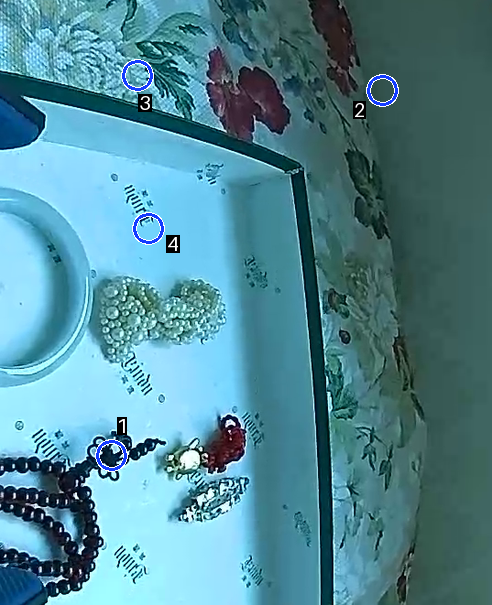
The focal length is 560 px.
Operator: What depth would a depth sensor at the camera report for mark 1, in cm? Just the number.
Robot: 19.2
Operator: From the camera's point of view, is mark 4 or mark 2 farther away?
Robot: mark 2
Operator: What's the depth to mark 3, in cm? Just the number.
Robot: 24.9
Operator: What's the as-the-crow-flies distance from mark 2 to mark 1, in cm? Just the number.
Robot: 42.0
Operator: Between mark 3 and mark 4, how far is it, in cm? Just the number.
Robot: 7.7
